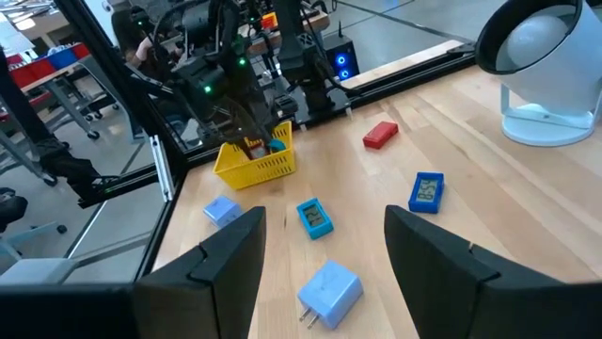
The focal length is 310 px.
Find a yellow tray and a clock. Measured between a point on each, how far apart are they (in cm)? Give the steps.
Yellow tray: at (241, 172), depth ≈ 55.6 cm
Clock: at (427, 193), depth ≈ 39.7 cm
Difference across the image ≈ 27.5 cm
Depth difference = 55.6 - 39.7 = 15.9 cm
Distance = √(difference across the image² + depth difference²) = √(27.5² + 15.9²) = 31.8 cm
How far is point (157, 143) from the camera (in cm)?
67.8
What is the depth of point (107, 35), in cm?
58.5
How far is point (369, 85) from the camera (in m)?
0.719
